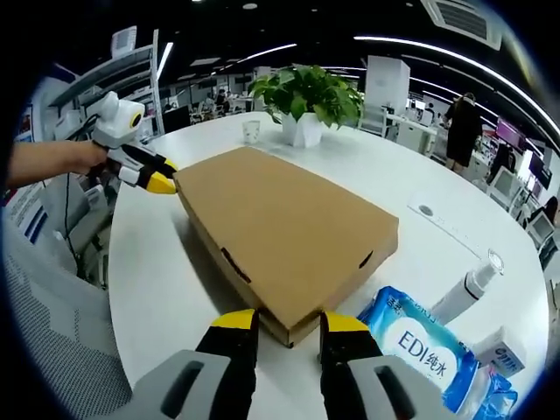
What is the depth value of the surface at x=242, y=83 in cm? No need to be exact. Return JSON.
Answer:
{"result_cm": 474}
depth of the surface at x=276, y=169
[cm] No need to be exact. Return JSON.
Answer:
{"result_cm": 23}
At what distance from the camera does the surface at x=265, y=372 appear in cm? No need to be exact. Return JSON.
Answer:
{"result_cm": 14}
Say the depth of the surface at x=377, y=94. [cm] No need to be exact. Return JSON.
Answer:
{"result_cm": 379}
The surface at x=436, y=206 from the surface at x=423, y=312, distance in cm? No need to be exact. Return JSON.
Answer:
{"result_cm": 36}
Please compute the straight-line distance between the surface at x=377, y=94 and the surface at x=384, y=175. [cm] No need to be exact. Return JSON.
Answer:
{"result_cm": 532}
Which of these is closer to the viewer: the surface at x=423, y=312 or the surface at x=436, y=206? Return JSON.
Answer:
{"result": "surface at x=423, y=312"}
